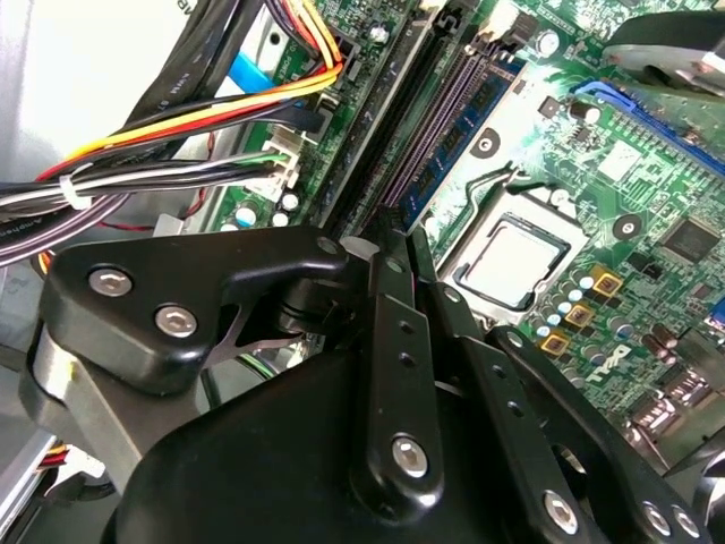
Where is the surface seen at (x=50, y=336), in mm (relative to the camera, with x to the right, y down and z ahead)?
(-51, 11, 72)

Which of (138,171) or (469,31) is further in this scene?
(469,31)

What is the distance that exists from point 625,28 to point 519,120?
0.045m

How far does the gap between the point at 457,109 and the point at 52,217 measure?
0.132 meters

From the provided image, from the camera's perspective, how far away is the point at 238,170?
0.444 feet

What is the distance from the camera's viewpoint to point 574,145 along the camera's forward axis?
6.77 inches

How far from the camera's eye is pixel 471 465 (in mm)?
78

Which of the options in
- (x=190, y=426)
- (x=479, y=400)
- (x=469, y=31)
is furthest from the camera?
(x=469, y=31)

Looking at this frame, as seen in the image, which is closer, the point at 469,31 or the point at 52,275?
the point at 52,275

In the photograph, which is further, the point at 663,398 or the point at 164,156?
the point at 663,398

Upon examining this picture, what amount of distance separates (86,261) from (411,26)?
0.386 feet

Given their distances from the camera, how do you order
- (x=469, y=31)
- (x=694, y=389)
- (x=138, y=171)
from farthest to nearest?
(x=694, y=389) > (x=469, y=31) > (x=138, y=171)

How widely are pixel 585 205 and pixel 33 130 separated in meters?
0.228

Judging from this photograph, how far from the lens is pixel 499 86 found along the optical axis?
147mm

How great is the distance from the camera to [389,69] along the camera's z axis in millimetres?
144

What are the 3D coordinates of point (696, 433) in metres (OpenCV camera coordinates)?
(0.164, 0.081, 0.217)

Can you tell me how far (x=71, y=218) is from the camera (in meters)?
0.126

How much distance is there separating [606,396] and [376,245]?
0.173 m

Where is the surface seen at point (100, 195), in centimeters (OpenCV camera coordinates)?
(-7.4, -2.1, 12.7)

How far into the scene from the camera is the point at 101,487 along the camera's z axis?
7.05 inches

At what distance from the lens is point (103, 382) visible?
0.228 feet

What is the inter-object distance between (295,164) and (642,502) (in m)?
0.127

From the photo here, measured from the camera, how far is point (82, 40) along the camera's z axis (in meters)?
0.166
